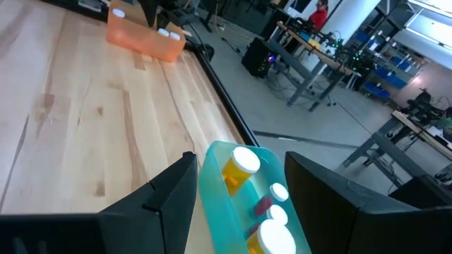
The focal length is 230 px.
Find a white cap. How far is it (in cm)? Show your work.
Location: (245, 159)
Edge pixels: (235, 149), (256, 171)
Size in the image = √((256 − 235)² + (171 − 149)²) = 30 px
True size ≈ 4.5 cm
Depth = focal length × true size / size in the image = 230 × 4.5 / 30 = 34.5 cm
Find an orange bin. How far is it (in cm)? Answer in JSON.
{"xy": [131, 34], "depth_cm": 52.7}
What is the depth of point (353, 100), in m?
5.098
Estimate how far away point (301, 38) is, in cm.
326.0
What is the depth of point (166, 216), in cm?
6.5
